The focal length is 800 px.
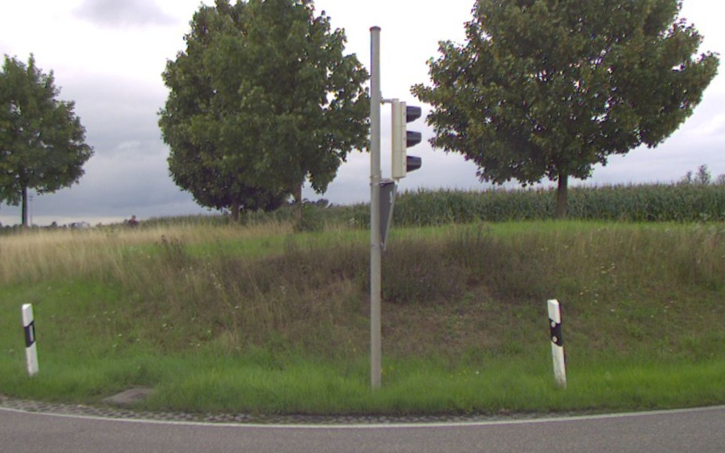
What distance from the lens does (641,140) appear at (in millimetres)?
26218

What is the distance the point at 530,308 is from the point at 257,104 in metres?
8.19

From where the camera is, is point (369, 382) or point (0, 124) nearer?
point (369, 382)

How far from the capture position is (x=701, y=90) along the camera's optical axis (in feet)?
82.7

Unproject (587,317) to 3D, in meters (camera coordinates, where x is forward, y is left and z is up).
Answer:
(12.85, -3.42, -1.37)

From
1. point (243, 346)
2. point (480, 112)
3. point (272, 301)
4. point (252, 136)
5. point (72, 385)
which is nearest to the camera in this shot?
point (72, 385)

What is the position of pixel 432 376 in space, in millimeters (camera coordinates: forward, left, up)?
(8889, -746, -1587)

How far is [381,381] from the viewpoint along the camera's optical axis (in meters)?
8.78

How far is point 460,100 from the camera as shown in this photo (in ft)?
81.8

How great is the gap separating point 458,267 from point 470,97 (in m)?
12.3

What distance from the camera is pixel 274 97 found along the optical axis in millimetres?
18826

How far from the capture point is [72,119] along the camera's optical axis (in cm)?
3952

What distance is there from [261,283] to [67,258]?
226 inches

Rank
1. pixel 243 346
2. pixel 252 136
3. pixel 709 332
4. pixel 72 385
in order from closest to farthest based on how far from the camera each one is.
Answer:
pixel 72 385 < pixel 243 346 < pixel 709 332 < pixel 252 136

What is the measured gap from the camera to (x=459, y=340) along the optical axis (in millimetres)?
11748

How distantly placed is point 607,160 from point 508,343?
14427mm

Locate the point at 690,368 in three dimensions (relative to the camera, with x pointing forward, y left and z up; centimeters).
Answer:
(999, -385, -164)

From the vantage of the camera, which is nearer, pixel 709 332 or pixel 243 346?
pixel 243 346

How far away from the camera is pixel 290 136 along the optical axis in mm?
17675

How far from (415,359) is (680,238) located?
289 inches

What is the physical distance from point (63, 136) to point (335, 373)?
31.3m

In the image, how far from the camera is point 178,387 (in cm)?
833

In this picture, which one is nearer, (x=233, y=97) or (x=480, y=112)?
(x=233, y=97)
